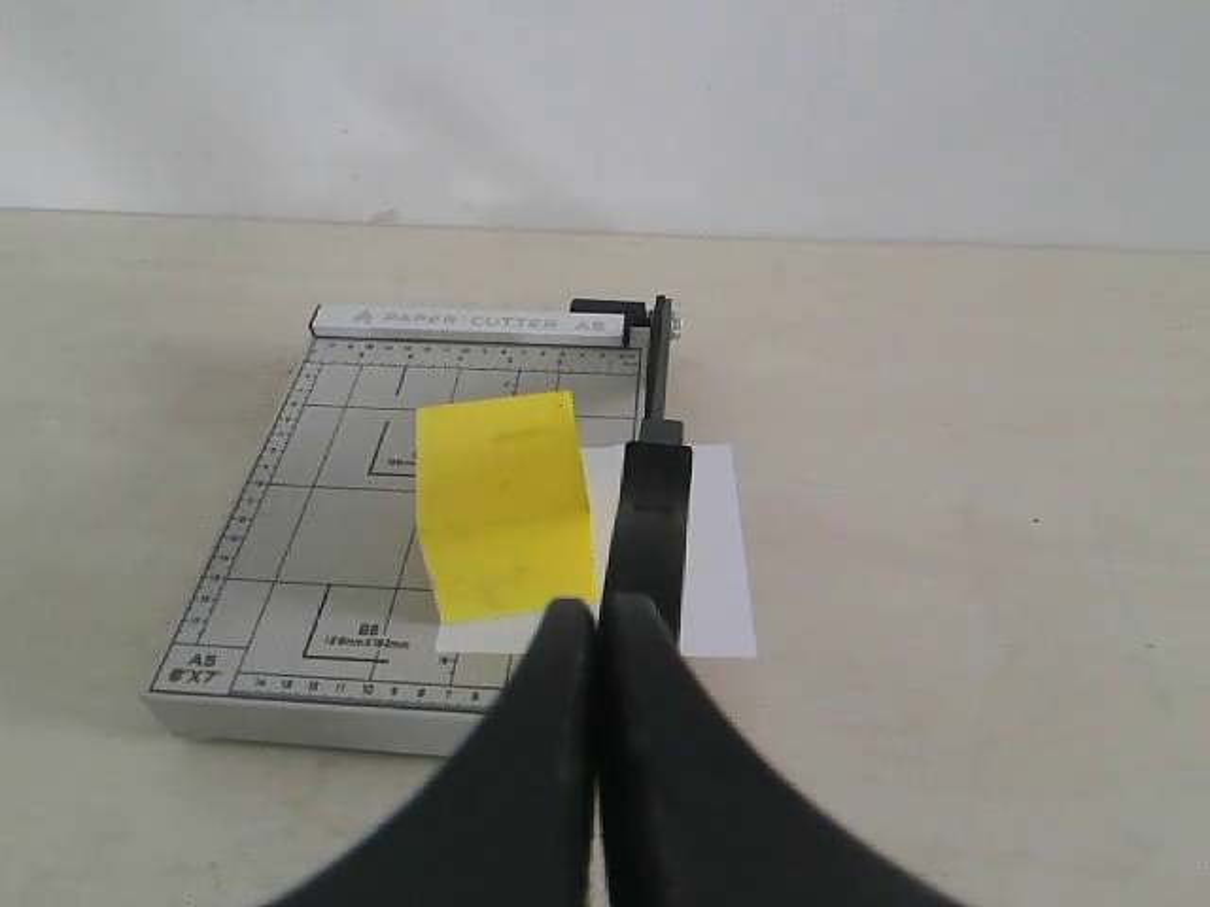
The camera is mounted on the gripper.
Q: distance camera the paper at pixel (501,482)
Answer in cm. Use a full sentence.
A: The distance between the lens and the paper at pixel (501,482) is 33.2 cm.
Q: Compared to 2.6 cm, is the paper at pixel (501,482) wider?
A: Yes
